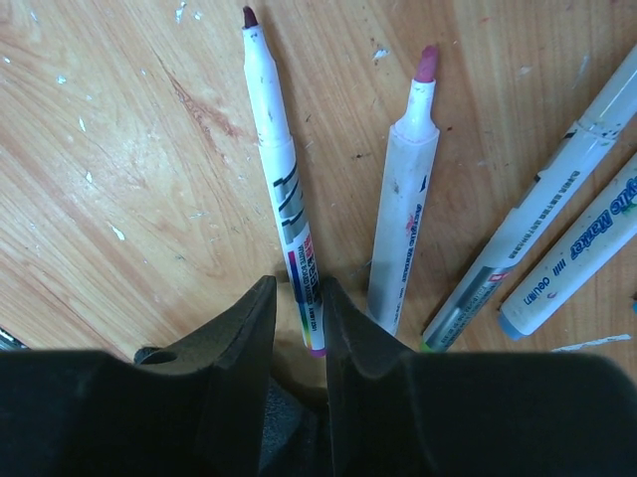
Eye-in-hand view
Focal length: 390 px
Please report the distance between the lens and the uncapped dark-tipped marker at pixel column 282, row 169. Round it. Tell me briefly.
About 11 cm.

Compute the depth of the pink-tipped marker at pixel column 408, row 209 in camera coordinates. Round it. Answer in a sentence.
That's 11 cm.

Depth comparison between the point at column 469, row 233 and the point at column 580, row 103: which is farther? Answer in a sentence.
The point at column 469, row 233 is more distant.

Report the depth value at the point at column 336, row 55. Round it. Tell me briefly.
Estimated at 10 cm.

